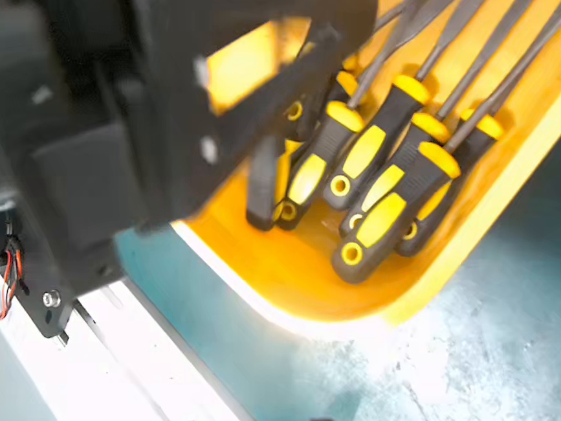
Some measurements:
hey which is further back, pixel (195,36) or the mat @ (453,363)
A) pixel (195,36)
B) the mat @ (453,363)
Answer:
B)
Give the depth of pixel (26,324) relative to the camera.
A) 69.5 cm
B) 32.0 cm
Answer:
B)
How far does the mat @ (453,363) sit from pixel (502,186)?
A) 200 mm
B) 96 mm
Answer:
B)
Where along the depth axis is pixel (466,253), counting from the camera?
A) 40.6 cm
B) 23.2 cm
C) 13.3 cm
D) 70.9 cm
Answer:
C)
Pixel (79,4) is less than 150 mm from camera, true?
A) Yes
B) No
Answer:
A)
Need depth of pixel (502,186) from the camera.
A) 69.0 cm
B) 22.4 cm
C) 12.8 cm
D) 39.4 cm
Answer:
C)
